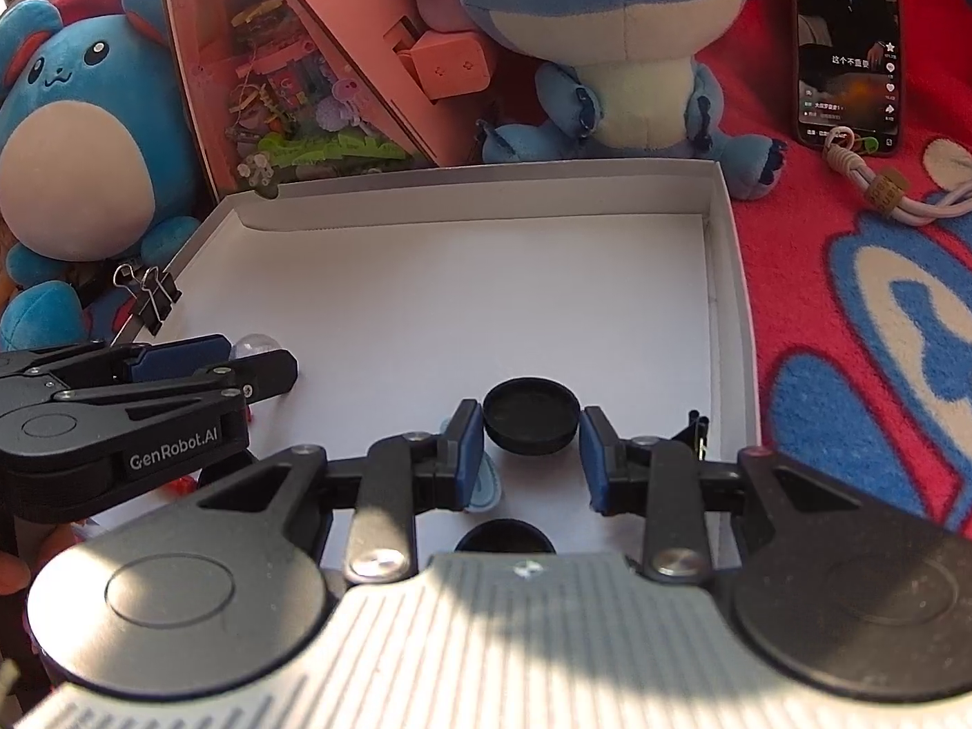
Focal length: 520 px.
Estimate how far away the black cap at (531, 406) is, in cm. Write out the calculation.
Actual span ≈ 2.6 cm
Endpoints: (531, 377), (531, 456)
Span in the image = 456 − 377 = 79 px
Depth = focal length × actual span / span in the image = 520 × 2.6 / 79 = 17.1 cm
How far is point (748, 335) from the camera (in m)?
0.151
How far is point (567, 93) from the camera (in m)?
0.236
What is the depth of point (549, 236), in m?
0.247
